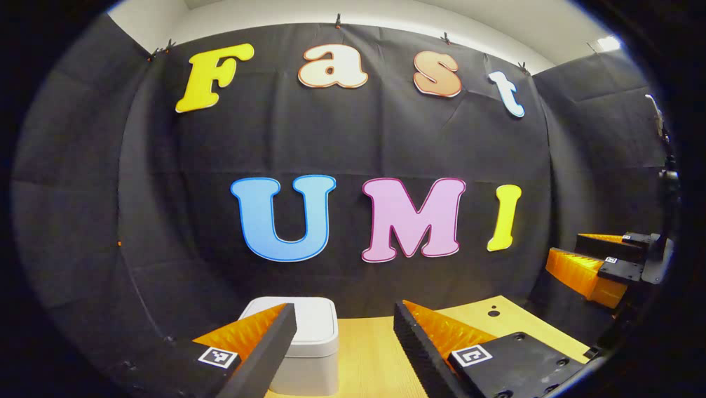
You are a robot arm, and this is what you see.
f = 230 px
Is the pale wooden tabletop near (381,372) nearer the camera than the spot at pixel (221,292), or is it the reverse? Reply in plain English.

Between the pale wooden tabletop near (381,372) and the spot at pixel (221,292), the one that comes first in depth is the pale wooden tabletop near (381,372).

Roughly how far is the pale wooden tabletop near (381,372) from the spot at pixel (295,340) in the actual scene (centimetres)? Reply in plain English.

The real-world distance between the pale wooden tabletop near (381,372) and the spot at pixel (295,340) is approximately 37.6 cm.

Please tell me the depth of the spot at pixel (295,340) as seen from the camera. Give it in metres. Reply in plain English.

The z-distance from the camera to the spot at pixel (295,340) is 0.318 m.

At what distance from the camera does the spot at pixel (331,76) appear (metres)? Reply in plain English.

The spot at pixel (331,76) sits 0.656 m from the camera.

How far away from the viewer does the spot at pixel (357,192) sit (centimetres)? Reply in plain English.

The depth of the spot at pixel (357,192) is 69.8 cm.

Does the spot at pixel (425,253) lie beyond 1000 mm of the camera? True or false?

false

